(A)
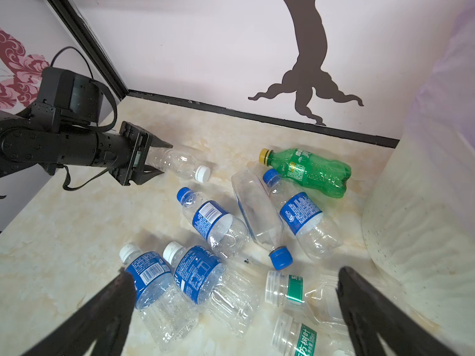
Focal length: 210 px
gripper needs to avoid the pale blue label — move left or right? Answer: left
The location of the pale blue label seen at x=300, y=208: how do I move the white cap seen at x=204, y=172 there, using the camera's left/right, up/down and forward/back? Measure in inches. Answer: 6.6 right; 1.8 down; 4.6 back
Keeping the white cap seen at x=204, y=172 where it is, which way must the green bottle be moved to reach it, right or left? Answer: left
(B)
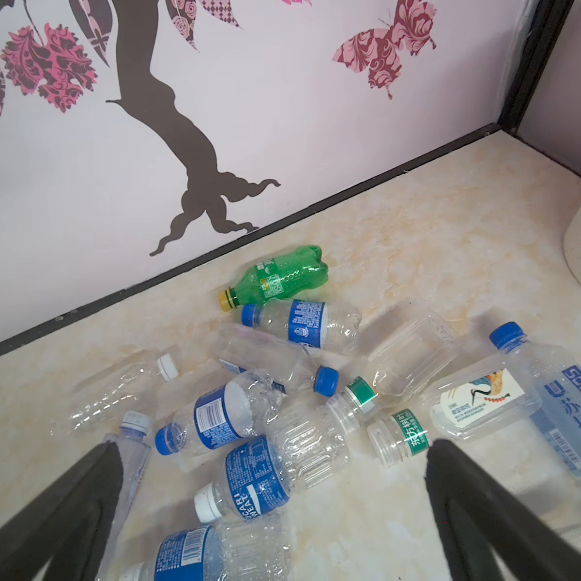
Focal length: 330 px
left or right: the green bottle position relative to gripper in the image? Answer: right
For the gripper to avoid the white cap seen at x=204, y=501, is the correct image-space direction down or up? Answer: up
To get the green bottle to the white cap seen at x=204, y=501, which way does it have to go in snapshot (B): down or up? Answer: down
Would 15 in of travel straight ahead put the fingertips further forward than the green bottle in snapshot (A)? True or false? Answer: True
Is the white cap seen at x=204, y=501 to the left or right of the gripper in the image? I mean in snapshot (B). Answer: left
